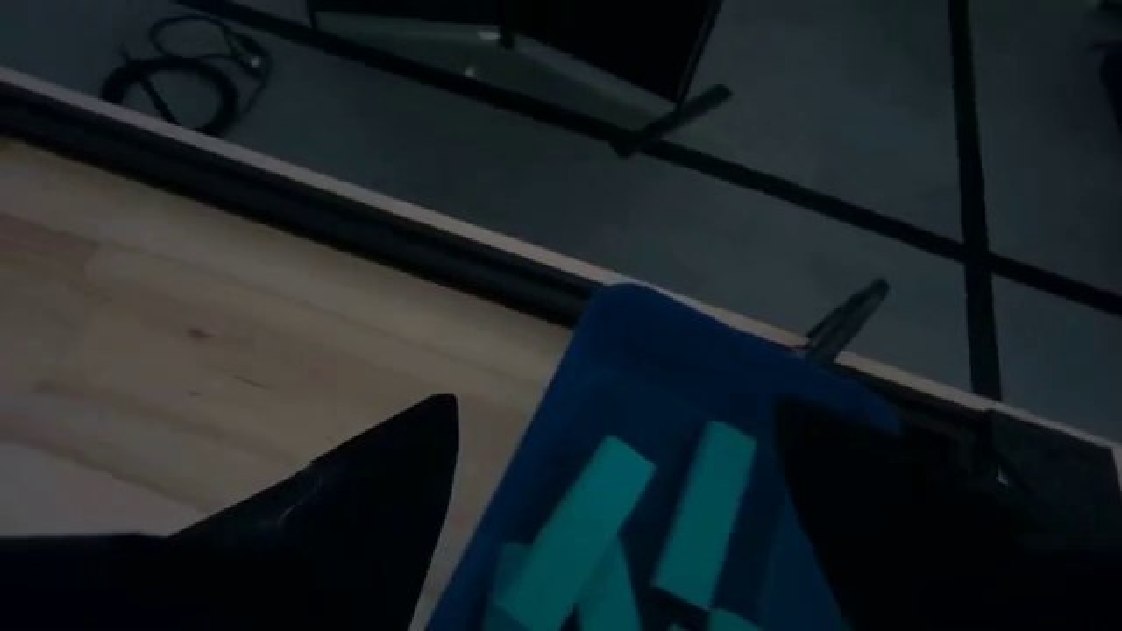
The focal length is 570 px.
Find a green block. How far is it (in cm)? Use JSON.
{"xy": [691, 561], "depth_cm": 22.7}
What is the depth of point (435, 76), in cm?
155.7
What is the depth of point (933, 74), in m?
1.879
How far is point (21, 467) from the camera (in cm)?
22.3
